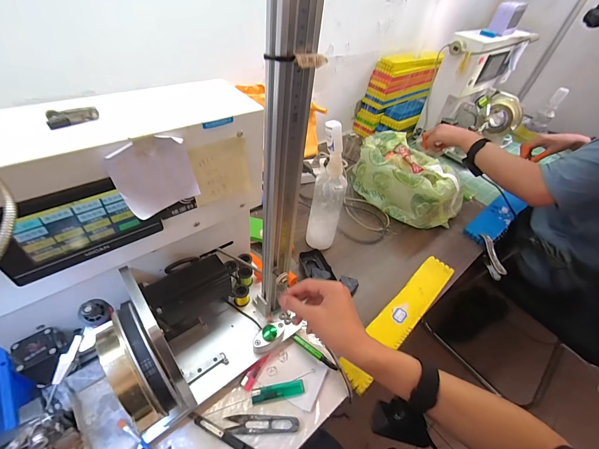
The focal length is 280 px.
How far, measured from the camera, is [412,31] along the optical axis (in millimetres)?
1021

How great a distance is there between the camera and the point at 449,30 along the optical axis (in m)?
1.083

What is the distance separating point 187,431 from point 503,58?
1.253m

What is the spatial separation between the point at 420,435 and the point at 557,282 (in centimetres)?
76.6

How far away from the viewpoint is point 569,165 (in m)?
0.649

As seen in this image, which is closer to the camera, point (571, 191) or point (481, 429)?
point (481, 429)

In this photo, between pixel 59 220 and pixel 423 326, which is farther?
pixel 423 326

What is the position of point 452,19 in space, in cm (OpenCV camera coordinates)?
(57.2, -76.8, 106.0)

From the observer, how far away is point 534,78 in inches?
38.26

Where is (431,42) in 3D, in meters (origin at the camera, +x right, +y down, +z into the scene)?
(0.496, -0.686, 1.071)

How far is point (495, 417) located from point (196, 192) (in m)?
0.420

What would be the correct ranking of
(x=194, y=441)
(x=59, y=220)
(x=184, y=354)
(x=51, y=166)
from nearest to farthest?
1. (x=51, y=166)
2. (x=59, y=220)
3. (x=194, y=441)
4. (x=184, y=354)

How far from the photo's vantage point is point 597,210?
2.358 ft

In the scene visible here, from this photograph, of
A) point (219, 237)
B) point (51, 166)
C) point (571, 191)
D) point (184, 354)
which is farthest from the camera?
point (571, 191)

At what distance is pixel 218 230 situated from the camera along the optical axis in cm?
49.3

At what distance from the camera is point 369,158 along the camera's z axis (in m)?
0.742

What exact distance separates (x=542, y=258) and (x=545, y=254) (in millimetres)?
17

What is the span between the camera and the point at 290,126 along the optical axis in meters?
0.265

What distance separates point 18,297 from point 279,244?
275mm

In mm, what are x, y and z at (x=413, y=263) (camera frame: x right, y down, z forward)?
(256, 88, 635)

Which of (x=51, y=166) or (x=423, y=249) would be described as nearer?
(x=51, y=166)

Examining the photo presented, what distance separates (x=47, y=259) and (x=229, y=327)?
0.277 metres

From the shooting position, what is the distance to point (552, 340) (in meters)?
0.866
